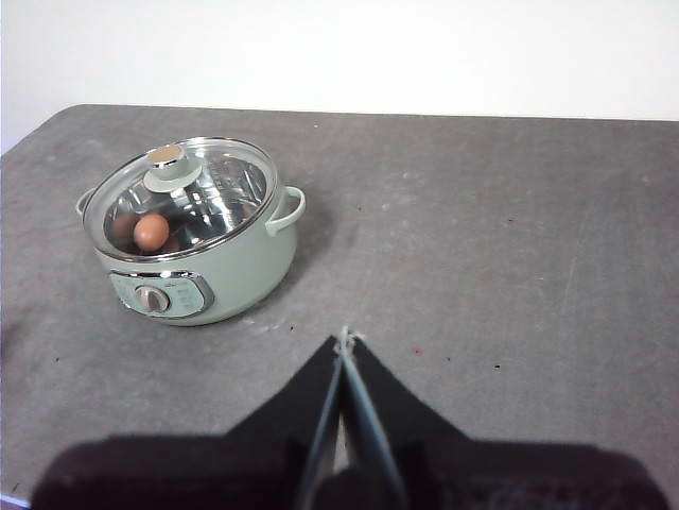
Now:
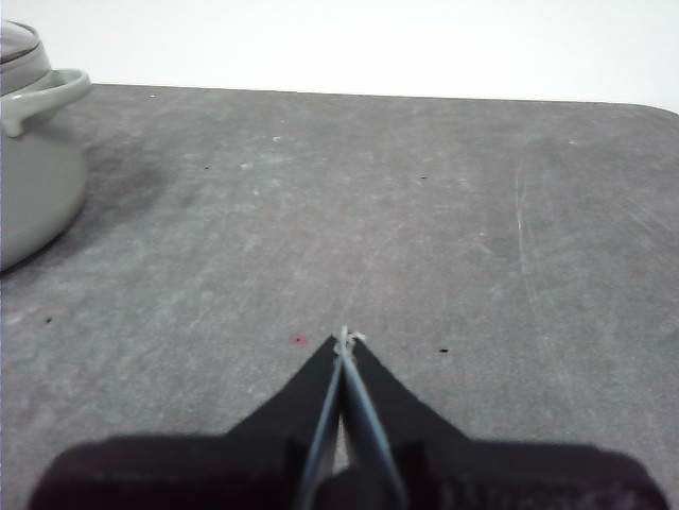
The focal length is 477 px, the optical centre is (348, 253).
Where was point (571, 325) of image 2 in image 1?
[579, 356]
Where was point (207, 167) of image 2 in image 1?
[360, 208]
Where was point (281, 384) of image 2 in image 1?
[408, 377]
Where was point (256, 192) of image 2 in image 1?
[392, 234]
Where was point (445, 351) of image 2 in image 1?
[498, 367]
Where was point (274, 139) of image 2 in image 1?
[404, 177]
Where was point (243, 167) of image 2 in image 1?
[383, 208]
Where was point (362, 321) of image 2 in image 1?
[453, 343]
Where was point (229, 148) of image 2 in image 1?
[373, 187]
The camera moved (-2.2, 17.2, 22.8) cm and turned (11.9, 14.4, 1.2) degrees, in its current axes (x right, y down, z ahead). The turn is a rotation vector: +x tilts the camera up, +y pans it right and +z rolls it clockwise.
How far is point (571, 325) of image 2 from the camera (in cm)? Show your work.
Match in image 1: (579, 356)
Lens distortion: small
Corrected for the turn = (579, 356) rotated by (-11.9, -14.4, -1.2) degrees = (457, 449)
Shift in y = 449 - 325 = 124 px
Pixels from centre = 449 - 253 = 196 px
Depth = (focal length * move down - pixels from centre * move ahead) / shift = (477 * 17.2 - 196 * 22.8) / 124 = (8204.4 - 4468.8) / 124 = 3735.6 / 124 = 30.1 cm
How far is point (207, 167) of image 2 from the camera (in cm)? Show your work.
Match in image 1: (360, 208)
Lens distortion: small
Corrected for the turn = (360, 208) rotated by (-11.9, -14.4, -1.2) degrees = (238, 309)
Shift in y = 309 - 167 = 142 px
Pixels from centre = 309 - 253 = 56 px
Depth = (focal length * move down - pixels from centre * move ahead) / shift = (477 * 17.2 - 56 * 22.8) / 142 = (8204.4 - 1276.8) / 142 = 6927.6 / 142 = 48.8 cm
